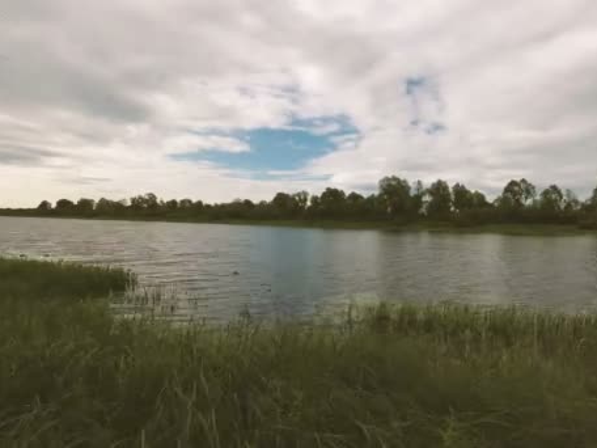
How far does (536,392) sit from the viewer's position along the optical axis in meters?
5.09

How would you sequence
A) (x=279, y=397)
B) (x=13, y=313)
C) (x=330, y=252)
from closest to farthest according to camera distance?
(x=279, y=397) → (x=13, y=313) → (x=330, y=252)

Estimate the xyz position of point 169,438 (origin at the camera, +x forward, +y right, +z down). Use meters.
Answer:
(4.21, -1.27, 2.14)

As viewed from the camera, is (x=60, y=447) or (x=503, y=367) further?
(x=503, y=367)

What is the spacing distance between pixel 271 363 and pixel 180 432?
1.91 m

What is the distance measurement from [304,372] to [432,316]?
9.39 metres

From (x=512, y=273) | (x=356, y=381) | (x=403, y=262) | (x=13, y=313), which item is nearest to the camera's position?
(x=356, y=381)

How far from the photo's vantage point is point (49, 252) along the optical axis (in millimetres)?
39531

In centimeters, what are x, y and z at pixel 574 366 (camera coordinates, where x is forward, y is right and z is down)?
(768, 548, 283)

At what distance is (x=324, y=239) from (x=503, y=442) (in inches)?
2733

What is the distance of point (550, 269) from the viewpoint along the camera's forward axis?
33.4 meters

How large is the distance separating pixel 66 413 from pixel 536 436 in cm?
497

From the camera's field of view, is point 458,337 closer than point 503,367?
No

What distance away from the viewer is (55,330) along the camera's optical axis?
8.09 m

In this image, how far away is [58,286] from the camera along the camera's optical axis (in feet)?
63.1

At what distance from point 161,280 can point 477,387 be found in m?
22.4

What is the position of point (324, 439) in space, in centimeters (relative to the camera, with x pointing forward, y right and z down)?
(412, 27, 217)

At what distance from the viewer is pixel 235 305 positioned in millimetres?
18375

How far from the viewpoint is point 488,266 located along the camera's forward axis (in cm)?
3492

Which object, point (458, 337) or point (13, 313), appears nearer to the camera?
point (13, 313)

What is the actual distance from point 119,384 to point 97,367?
2.83 ft

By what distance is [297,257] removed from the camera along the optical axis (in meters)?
41.4

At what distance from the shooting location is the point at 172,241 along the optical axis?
6041 cm
